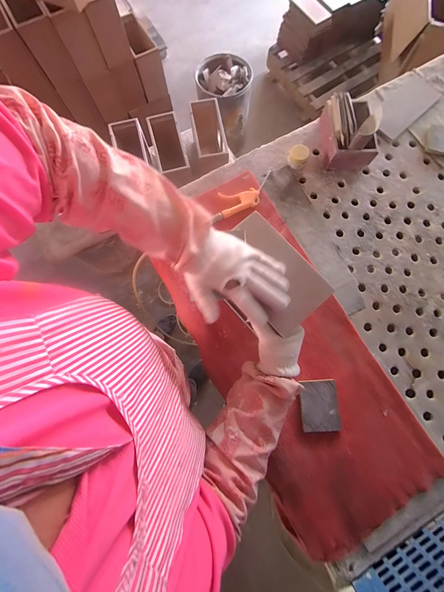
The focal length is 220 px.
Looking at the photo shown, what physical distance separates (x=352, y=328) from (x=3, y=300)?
68.1 centimetres

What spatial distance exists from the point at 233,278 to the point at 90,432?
0.240 m

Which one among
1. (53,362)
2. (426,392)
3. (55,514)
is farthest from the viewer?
(426,392)

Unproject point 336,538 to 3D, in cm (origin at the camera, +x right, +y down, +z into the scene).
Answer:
(26.6, 56.5, 51.8)

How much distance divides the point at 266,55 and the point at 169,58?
30.73 inches

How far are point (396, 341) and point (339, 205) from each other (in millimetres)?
443

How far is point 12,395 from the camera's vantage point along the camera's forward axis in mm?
146

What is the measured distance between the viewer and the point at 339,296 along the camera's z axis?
646 millimetres

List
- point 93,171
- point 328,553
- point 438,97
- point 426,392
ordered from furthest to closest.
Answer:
point 438,97 > point 426,392 > point 328,553 > point 93,171

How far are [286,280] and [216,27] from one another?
256.9 centimetres

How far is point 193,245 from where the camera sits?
30.6 centimetres

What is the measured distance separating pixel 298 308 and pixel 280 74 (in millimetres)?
2024

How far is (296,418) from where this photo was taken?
1.954 ft

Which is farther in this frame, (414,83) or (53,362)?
(414,83)

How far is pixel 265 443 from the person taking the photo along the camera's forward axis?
1.126 ft

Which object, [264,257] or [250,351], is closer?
[264,257]

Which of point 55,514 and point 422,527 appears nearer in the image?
point 55,514

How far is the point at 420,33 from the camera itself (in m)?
1.133

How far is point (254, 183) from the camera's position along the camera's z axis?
2.308 ft

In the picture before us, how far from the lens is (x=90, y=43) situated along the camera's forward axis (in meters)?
0.892

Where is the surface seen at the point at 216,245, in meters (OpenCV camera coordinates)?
(-0.009, -0.077, 0.341)

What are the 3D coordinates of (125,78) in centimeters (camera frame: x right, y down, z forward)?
(-45.3, -102.1, 104.7)

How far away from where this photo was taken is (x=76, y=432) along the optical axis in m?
0.168
